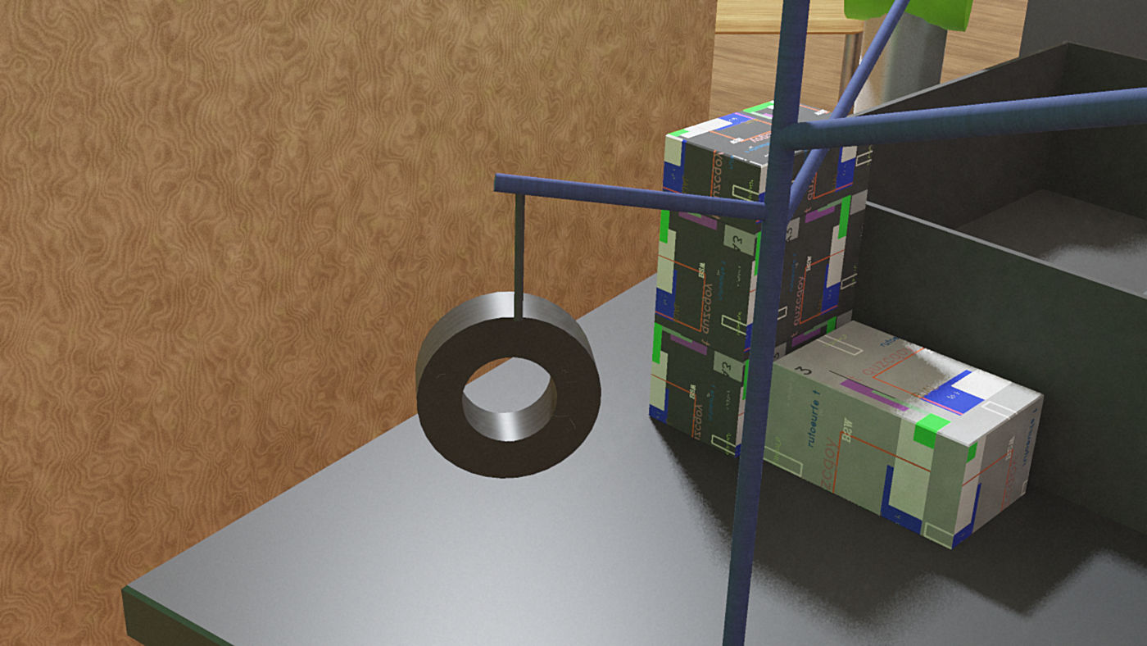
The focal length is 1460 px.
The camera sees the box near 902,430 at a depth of 706 millimetres.
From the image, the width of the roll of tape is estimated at 61 millimetres.
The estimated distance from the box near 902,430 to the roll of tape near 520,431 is 269 millimetres.
